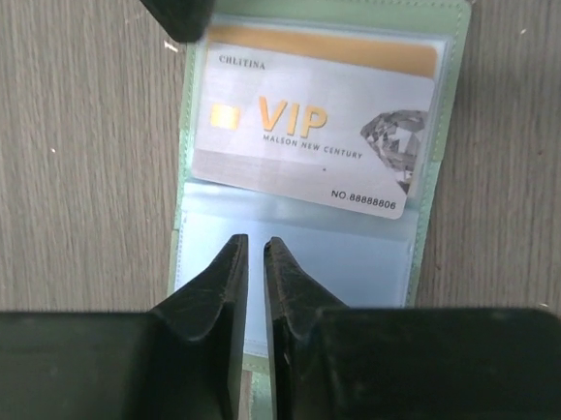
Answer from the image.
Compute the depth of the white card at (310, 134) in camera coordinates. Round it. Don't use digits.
Sixteen centimetres.
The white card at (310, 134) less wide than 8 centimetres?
Yes.
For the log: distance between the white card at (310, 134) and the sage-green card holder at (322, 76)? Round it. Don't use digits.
Two centimetres.
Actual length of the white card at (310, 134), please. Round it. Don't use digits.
Nine centimetres.
